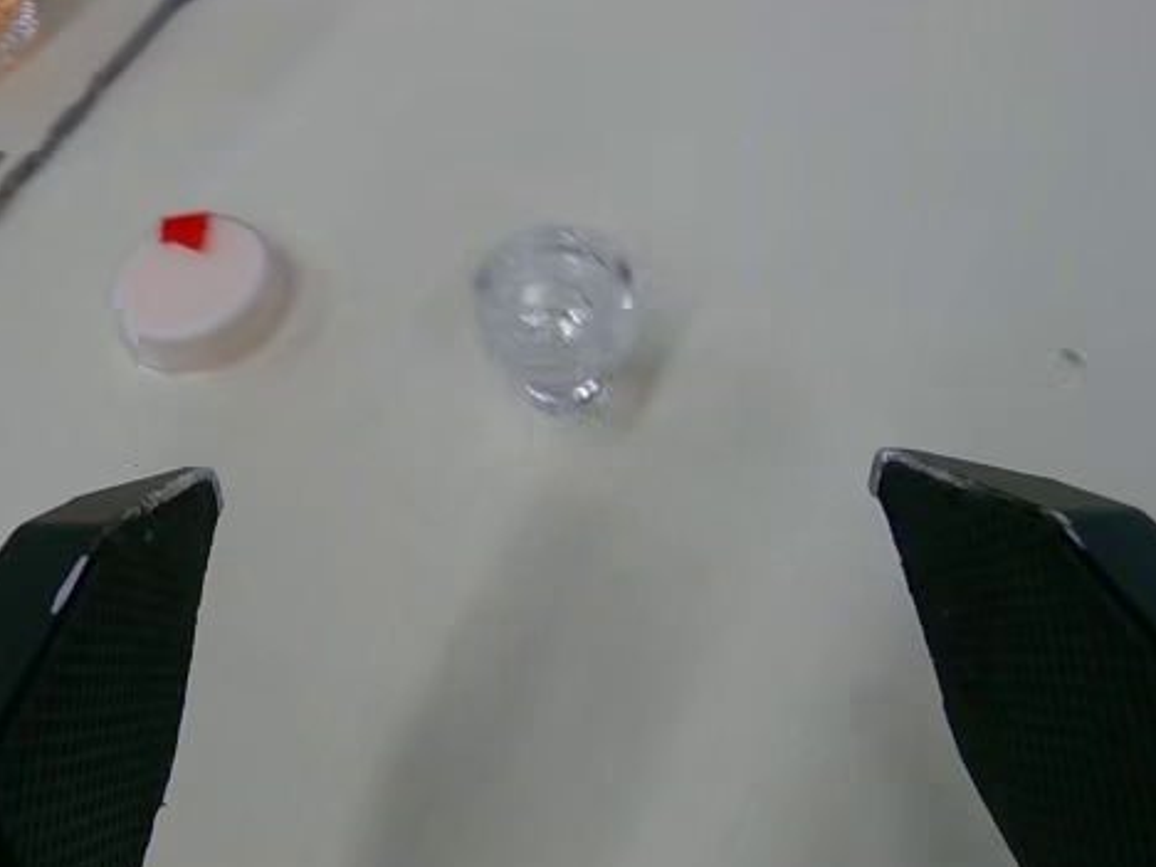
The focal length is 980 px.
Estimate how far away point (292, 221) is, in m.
0.231
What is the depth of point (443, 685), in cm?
15.8
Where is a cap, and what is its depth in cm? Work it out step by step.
Pixel: (191, 295)
Opposite edges: (141, 363), (255, 230)
Apparent span = √((255 − 141)² + (363 − 230)²) = 175 px
True span ≈ 3.9 cm
Depth = focal length × true span ÷ apparent span = 980 × 3.9 ÷ 175 = 21.8 cm
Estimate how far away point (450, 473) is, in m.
0.183
